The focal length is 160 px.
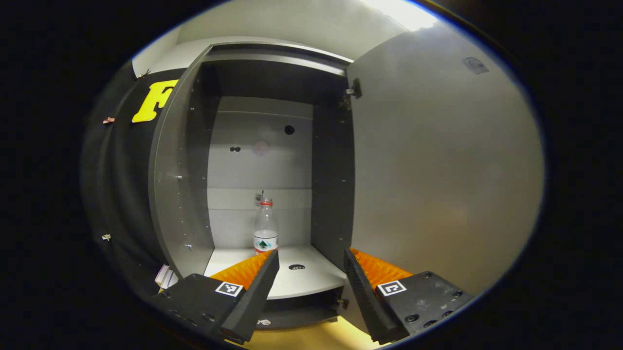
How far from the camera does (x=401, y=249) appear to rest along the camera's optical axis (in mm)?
177

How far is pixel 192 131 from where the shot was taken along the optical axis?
10.59 inches

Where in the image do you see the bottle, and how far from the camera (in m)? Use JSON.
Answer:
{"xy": [265, 228], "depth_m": 0.340}

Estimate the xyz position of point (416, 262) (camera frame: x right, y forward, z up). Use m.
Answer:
(0.148, 0.146, -0.133)

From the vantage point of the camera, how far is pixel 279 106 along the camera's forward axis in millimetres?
524

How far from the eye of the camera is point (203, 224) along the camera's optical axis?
0.358 m

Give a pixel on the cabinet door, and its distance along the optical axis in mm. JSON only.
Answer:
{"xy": [438, 169], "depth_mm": 138}

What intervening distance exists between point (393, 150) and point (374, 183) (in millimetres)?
71

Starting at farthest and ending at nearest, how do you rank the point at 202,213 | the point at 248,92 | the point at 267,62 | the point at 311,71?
the point at 248,92 → the point at 202,213 → the point at 311,71 → the point at 267,62

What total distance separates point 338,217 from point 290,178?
0.765ft

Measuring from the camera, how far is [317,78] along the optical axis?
338 mm

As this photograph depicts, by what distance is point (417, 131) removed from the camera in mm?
162

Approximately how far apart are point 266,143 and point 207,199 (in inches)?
11.48

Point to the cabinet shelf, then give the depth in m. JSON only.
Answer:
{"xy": [316, 279], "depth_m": 0.308}

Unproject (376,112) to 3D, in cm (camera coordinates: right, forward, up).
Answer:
(11.6, 22.9, 12.7)

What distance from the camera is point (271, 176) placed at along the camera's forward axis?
503mm

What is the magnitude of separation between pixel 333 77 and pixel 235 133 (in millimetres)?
369

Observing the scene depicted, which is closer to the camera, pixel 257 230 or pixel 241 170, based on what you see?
pixel 257 230

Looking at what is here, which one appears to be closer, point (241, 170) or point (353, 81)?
point (353, 81)

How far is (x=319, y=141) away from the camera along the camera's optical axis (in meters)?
0.484
